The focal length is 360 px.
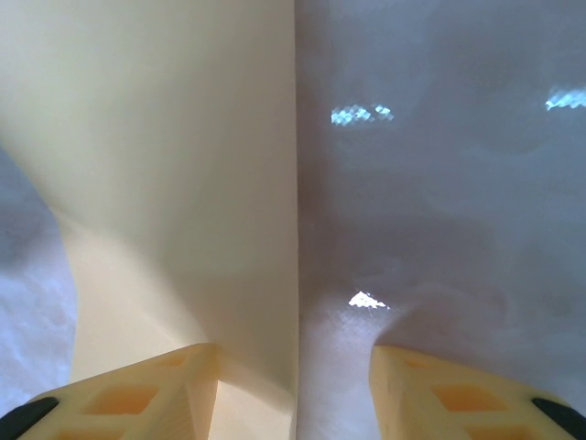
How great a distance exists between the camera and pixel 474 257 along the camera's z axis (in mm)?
72

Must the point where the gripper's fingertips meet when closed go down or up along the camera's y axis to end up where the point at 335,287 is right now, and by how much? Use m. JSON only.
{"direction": "up", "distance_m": 0.020}

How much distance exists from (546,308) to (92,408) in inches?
3.45

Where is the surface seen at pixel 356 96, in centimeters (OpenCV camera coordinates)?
(1.2, -2.4, 6.8)

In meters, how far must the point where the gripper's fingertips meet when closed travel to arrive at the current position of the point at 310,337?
0.007

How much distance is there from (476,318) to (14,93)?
0.13 m

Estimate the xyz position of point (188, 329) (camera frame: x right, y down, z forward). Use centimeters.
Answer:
(-3.2, 3.2, 10.8)

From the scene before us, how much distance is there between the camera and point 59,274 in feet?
0.41

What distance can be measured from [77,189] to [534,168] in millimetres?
113

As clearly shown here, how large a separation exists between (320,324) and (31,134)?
0.10 metres

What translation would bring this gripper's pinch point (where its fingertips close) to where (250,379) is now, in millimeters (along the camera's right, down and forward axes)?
(-13, 11, 13)

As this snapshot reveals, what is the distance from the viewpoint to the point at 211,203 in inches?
3.47

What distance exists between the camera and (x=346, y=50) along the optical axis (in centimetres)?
6.6

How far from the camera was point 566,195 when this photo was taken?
6.2 centimetres

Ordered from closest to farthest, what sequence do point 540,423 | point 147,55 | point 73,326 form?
point 540,423 → point 147,55 → point 73,326

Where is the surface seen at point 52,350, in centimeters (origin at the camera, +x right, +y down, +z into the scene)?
(-9.8, 5.1, 14.5)

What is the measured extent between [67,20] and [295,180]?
6.7cm

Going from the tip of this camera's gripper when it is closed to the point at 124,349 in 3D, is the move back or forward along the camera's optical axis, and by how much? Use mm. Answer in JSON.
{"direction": "forward", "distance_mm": 34}

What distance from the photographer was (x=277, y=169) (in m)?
0.08

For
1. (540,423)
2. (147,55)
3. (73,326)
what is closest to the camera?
(540,423)

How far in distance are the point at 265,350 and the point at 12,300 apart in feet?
0.36

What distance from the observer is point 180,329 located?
0.360 feet

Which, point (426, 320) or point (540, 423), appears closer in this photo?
point (540, 423)

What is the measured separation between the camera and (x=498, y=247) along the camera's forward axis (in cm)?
7.0

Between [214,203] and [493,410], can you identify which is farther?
[214,203]

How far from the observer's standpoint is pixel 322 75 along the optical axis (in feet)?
0.23

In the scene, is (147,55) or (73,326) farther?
(73,326)
